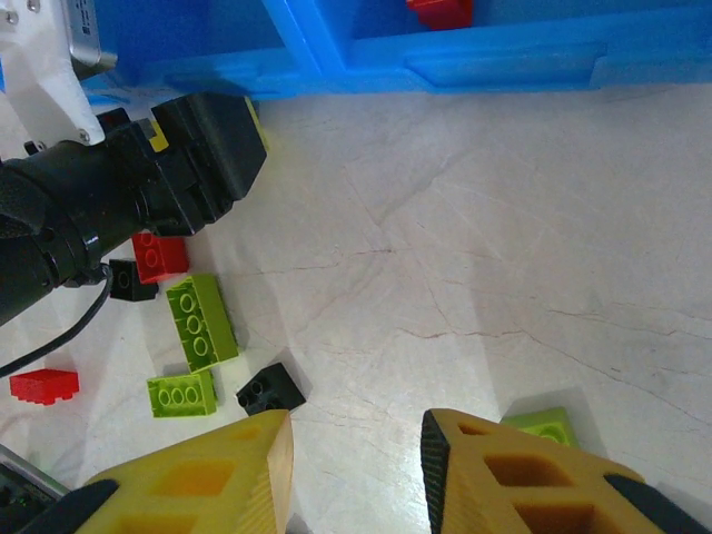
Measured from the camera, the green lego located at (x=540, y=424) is 7.8 in away.
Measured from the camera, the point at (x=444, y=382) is 9.4 in away.
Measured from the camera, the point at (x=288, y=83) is 8.4 in away.
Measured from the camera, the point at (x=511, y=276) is 8.6 in away.
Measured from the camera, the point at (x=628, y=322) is 7.7 in away.
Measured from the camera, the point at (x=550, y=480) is 2.6 in away.
